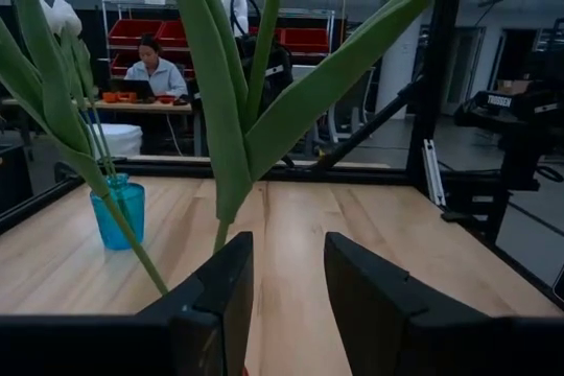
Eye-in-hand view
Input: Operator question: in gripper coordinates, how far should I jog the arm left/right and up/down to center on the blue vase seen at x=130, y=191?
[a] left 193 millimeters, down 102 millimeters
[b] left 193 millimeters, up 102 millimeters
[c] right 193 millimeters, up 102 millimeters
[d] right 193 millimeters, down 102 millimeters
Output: [a] left 193 millimeters, down 102 millimeters
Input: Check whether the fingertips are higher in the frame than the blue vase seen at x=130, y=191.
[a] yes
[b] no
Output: [b] no
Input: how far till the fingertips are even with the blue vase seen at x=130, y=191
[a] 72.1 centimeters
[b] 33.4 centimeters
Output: [b] 33.4 centimeters
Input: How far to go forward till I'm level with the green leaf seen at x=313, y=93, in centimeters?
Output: 1.2 centimeters
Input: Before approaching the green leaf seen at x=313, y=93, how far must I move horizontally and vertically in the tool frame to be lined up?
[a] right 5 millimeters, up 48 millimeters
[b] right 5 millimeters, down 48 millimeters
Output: [a] right 5 millimeters, up 48 millimeters
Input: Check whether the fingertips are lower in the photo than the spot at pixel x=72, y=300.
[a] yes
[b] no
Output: [b] no
